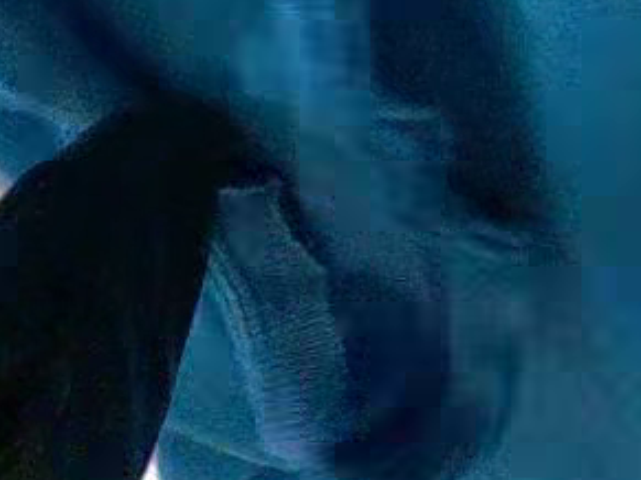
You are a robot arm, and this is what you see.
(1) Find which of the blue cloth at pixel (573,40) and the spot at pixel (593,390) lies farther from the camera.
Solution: spot at pixel (593,390)
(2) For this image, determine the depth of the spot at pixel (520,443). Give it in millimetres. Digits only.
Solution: 107
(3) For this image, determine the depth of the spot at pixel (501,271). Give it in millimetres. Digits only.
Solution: 91
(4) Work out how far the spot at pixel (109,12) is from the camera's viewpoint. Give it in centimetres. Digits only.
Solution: 9.1
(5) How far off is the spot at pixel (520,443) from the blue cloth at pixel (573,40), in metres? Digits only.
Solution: 0.055
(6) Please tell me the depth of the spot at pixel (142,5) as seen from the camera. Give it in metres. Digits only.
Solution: 0.089
